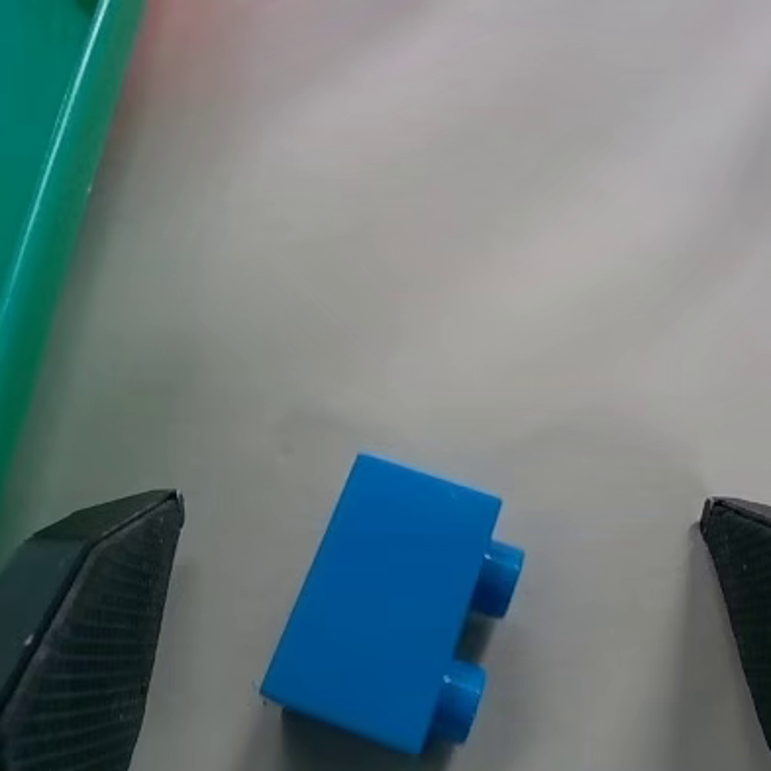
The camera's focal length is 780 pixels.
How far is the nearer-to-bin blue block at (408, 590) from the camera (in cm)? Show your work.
Physical size ≈ 3.1 cm
Endpoints: (355, 734), (450, 480)
Size in pixels = √((450 − 355)² + (734 − 480)²) = 271 px
Distance from the camera = focal length × physical size / size in pixels = 780 × 3.1 / 271 = 8.9 cm
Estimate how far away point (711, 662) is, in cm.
9.7
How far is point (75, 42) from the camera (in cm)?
9.9
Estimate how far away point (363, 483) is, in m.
0.093
